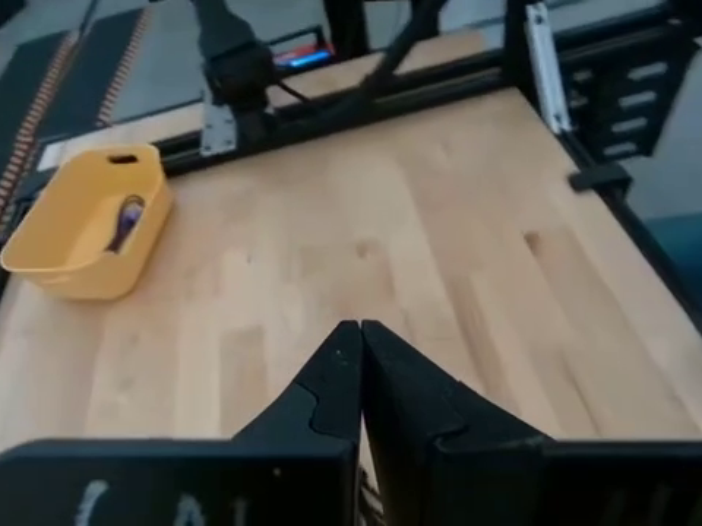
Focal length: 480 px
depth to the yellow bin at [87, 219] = 61.8 cm
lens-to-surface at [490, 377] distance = 40.8 cm
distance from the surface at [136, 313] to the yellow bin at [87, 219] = 19.4 cm
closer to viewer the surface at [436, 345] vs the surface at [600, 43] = The surface at [436, 345]
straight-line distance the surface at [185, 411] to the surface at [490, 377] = 27.8 cm
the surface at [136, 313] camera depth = 51.6 cm
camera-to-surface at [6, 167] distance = 228.9 cm
